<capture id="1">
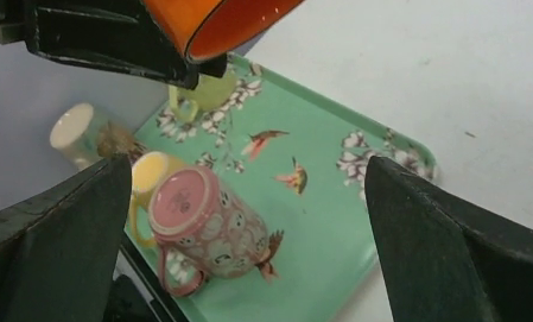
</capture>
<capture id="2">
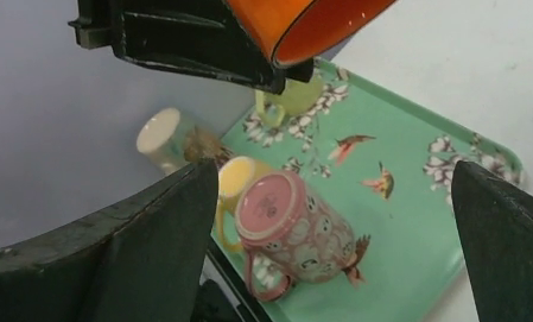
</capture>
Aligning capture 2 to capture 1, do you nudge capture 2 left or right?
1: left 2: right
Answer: 1
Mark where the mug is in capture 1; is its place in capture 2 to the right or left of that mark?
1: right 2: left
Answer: 1
